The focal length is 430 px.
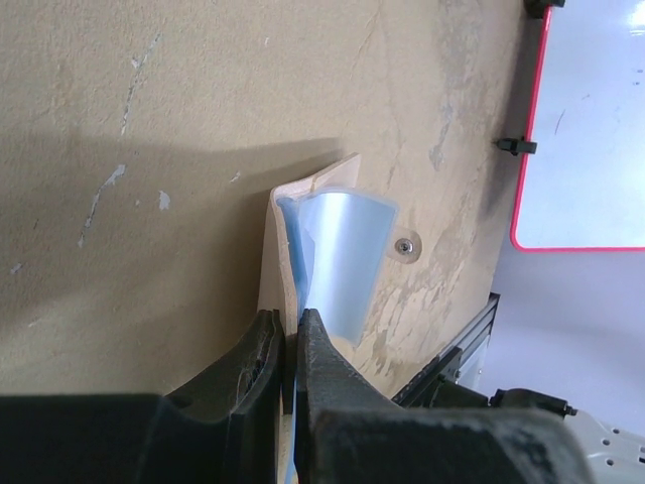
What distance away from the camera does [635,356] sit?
64.1 cm

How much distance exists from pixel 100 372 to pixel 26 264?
51 mm

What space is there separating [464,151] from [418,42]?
0.160 metres

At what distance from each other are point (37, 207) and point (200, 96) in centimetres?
7.0

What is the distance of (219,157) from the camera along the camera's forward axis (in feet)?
0.584

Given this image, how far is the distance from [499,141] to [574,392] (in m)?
0.454

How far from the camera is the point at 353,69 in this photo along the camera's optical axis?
0.241 m

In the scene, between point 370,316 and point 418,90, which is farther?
point 370,316

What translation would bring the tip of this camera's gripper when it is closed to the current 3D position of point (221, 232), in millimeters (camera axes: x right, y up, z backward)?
(-34, 31, -42)

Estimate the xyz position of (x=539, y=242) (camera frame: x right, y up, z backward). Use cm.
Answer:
(26.5, -0.1, -53.1)

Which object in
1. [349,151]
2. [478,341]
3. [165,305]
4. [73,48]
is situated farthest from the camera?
[478,341]

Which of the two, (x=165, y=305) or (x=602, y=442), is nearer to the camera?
(x=165, y=305)

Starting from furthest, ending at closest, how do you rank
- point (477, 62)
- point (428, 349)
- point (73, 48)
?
point (428, 349), point (477, 62), point (73, 48)

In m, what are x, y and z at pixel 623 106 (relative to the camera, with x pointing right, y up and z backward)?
(0.354, 0.159, -0.512)

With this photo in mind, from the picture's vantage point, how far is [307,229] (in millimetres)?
214

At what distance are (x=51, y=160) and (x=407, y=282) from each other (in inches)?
12.53

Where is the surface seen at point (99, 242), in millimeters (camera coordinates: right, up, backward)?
(-76, 0, -145)

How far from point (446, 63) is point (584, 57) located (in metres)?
0.250

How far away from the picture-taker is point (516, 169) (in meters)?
0.639

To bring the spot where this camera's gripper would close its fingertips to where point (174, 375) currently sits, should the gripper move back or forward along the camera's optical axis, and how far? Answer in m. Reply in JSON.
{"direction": "forward", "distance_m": 0.040}

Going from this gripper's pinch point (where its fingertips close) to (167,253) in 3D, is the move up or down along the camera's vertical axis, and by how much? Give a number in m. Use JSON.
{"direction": "up", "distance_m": 0.022}

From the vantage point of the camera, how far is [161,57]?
147 mm

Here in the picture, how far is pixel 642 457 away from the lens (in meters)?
0.381

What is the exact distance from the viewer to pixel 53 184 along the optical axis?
0.128 metres

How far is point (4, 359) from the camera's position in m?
0.129

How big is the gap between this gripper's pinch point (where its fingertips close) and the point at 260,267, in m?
0.072

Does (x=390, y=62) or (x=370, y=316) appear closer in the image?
(x=390, y=62)
